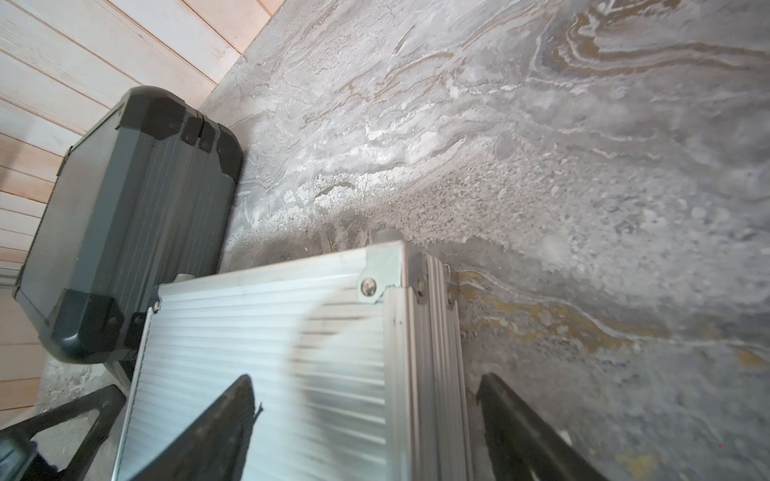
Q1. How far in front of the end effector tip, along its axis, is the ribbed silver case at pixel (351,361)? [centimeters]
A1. 0.7 cm

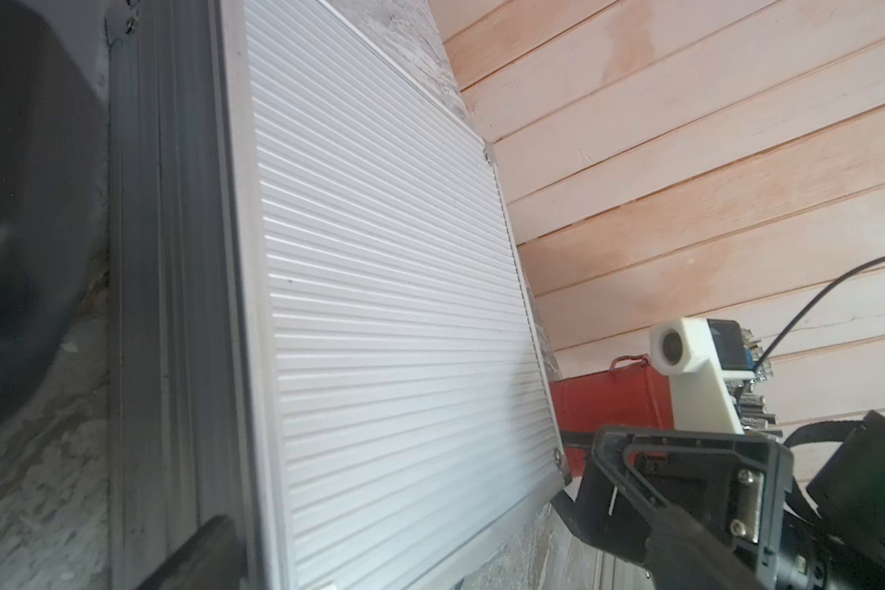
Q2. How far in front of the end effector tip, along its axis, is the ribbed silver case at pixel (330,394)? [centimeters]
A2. 3.2 cm

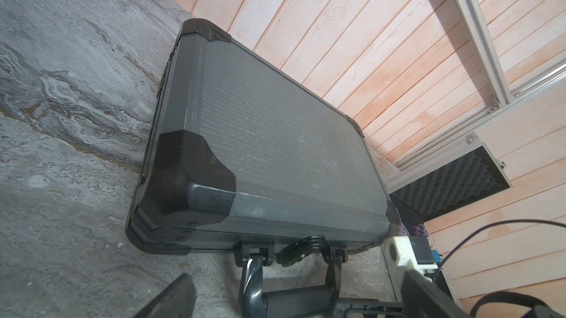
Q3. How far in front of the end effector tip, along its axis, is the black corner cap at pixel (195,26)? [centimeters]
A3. 18.3 cm

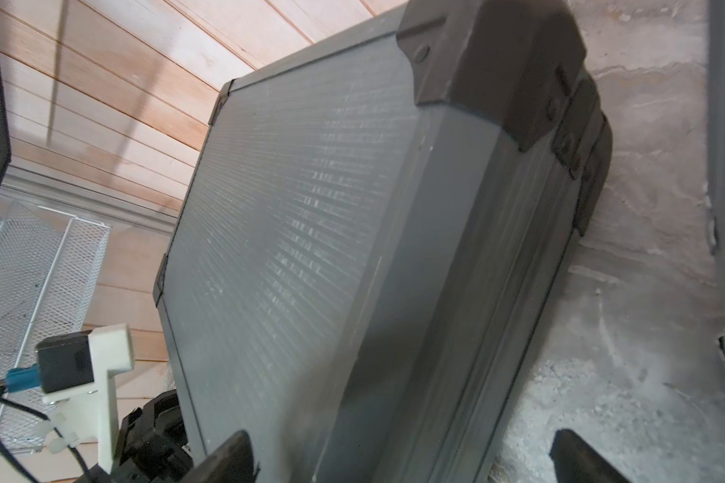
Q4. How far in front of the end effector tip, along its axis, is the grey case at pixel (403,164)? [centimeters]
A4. 2.9 cm

